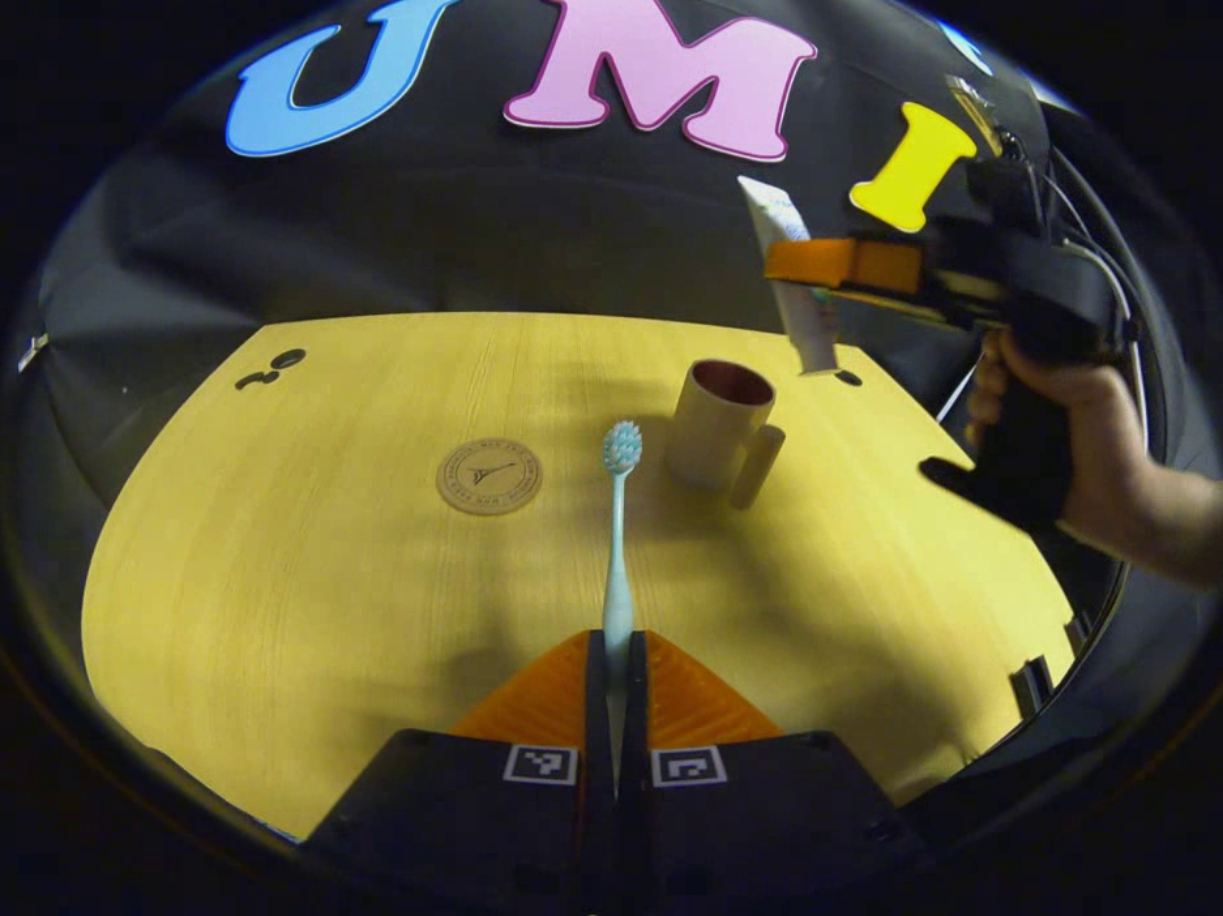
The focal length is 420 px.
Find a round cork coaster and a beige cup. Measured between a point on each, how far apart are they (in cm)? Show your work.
Round cork coaster: pixel (492, 470), depth ≈ 34.9 cm
Beige cup: pixel (723, 441), depth ≈ 32.8 cm
Difference in the image plane ≈ 19.5 cm
Depth difference = 34.9 - 32.8 = 2.1 cm
Distance = √(difference in the image plane² + depth difference²) = √(19.5² + 2.1²) = 19.6 cm
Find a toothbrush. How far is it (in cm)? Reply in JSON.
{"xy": [625, 435], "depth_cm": 17.9}
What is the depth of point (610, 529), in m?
0.319
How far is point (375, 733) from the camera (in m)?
0.161
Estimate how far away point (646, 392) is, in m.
0.476
